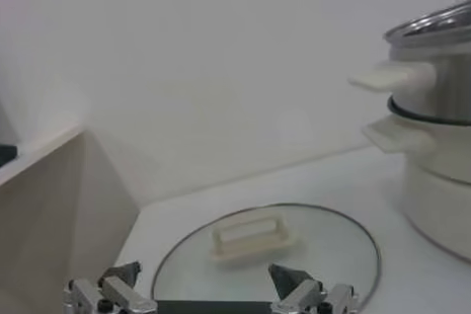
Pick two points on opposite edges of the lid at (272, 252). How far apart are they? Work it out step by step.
Real size ≈ 27.3 cm
Edge pixels: (173, 249), (379, 256)
Size in the image = √((379 - 173)² + (256 - 249)²) = 206 px
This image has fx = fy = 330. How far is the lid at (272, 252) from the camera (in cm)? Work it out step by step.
Distance = focal length × real size / size in the image = 330 × 27.3 / 206 = 43.7 cm
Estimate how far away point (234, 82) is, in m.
0.613
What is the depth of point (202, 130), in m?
0.653
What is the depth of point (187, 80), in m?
0.619
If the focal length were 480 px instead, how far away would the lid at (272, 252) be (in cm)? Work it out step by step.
Distance = focal length × real size / size in the image = 480 × 27.3 / 206 = 63.6 cm
